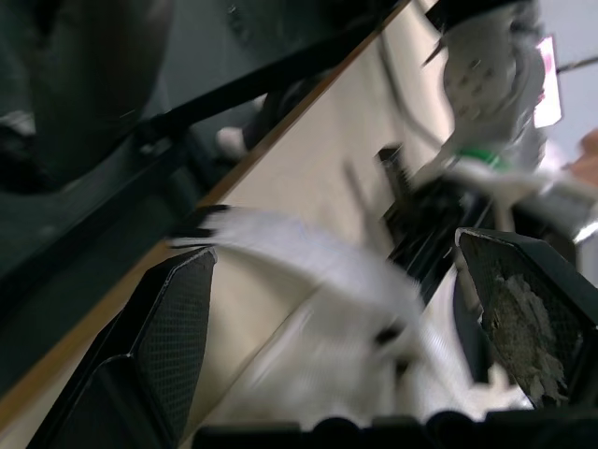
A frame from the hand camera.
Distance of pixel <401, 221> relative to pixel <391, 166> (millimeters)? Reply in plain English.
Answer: In the real scene, pixel <391, 166> and pixel <401, 221> are separated by 32 mm, point to point.
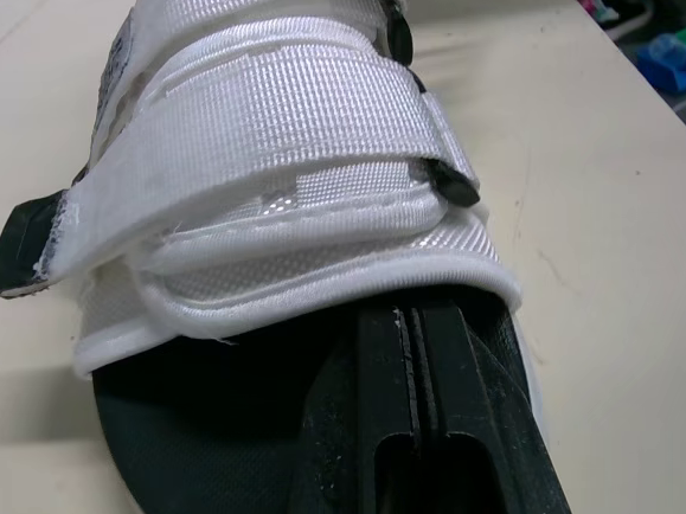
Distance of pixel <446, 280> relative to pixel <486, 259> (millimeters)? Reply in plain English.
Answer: In the real scene, pixel <486, 259> and pixel <446, 280> are separated by 11 mm, point to point.
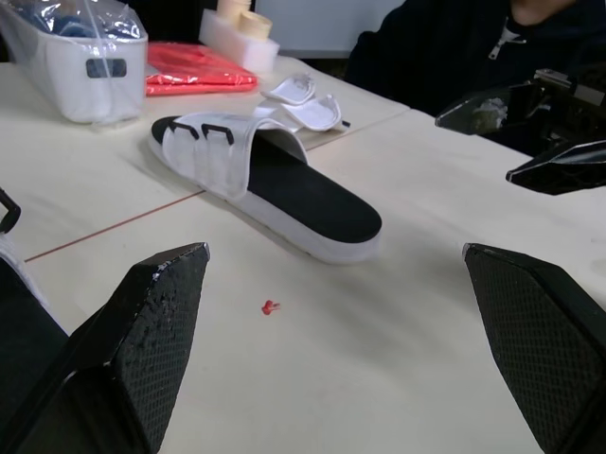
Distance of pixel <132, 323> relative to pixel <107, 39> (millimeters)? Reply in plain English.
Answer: In the real scene, pixel <107, 39> and pixel <132, 323> are separated by 369 mm, point to point.
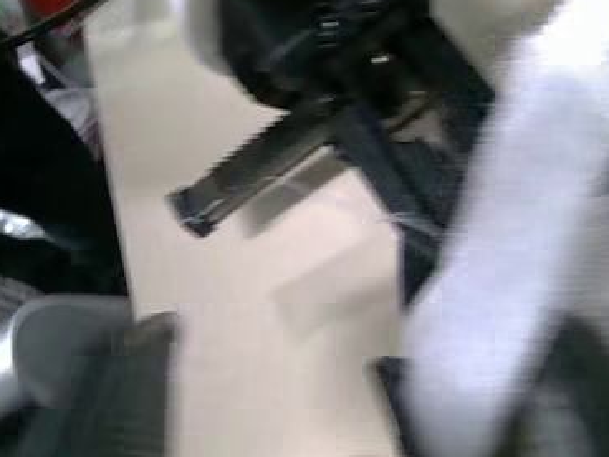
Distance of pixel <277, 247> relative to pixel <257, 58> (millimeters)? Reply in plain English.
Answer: In the real scene, pixel <257, 58> and pixel <277, 247> are separated by 62 mm, point to point.
